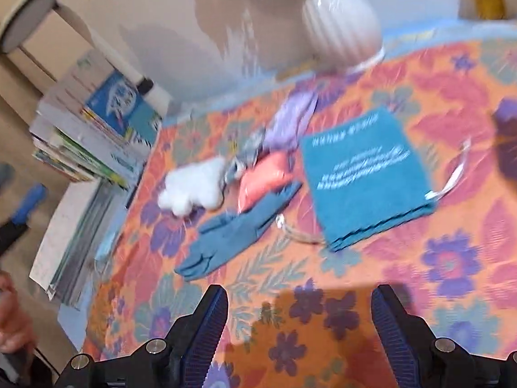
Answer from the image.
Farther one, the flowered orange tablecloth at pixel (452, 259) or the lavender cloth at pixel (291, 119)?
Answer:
lavender cloth
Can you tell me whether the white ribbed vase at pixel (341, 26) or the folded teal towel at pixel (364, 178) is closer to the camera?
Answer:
folded teal towel
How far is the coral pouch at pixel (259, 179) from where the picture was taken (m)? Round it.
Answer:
0.26
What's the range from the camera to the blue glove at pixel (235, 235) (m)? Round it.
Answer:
0.26
